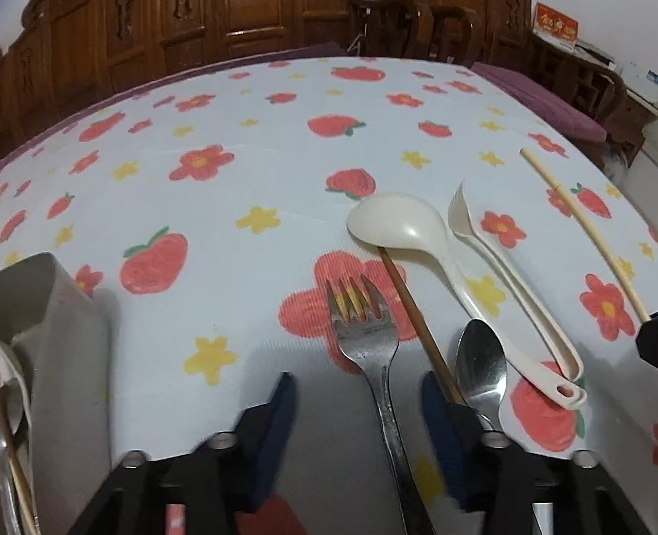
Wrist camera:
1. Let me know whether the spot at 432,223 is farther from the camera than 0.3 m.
no
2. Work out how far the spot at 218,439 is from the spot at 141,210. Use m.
0.197
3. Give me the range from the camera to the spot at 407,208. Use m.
0.173
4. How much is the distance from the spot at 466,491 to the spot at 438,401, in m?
0.038
